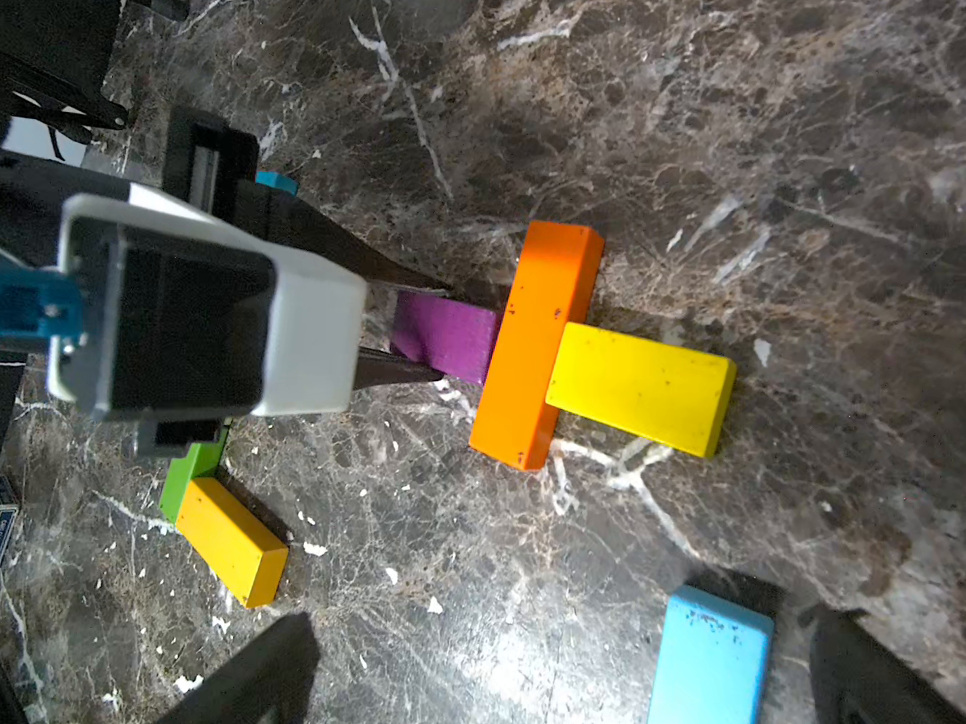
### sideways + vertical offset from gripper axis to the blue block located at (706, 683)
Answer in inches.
1.7 to the right, 2.0 down

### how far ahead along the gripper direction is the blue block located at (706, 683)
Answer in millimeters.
24

